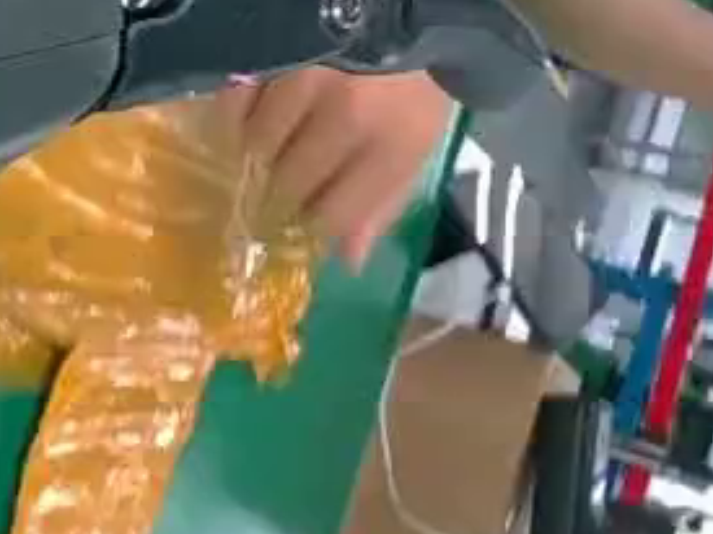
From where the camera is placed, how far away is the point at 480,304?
85.1 centimetres

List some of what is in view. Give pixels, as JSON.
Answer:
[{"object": "sheet", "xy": [42, 242]}]

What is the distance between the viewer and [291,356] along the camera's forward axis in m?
0.624

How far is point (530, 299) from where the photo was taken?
834 mm

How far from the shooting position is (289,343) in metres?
0.618
